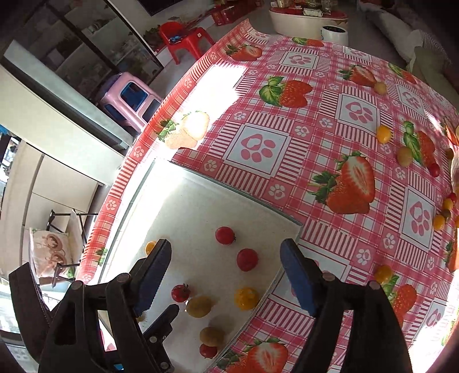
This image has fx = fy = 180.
If the image is read out row by row starting from the top, is the small round red fruit at <223, 235> reached after the yellow tomato at <246, 297>?
no

When handing tools across in bottom-to-top image order, which of the yellow tomato at <246, 297> or the small round red fruit at <223, 235> passes over first?
the yellow tomato

